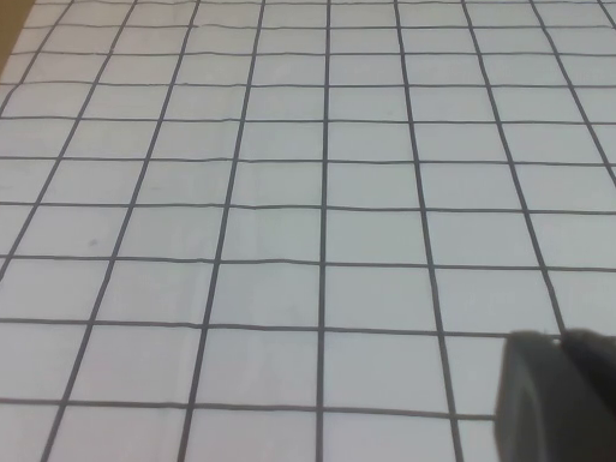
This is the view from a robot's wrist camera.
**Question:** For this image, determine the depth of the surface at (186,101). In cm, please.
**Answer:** 43 cm

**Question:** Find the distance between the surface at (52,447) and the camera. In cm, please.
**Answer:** 25 cm

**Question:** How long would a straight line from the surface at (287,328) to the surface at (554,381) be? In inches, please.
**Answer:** 8 in

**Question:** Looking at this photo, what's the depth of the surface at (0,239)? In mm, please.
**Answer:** 335 mm

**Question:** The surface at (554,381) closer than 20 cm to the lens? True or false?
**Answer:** true

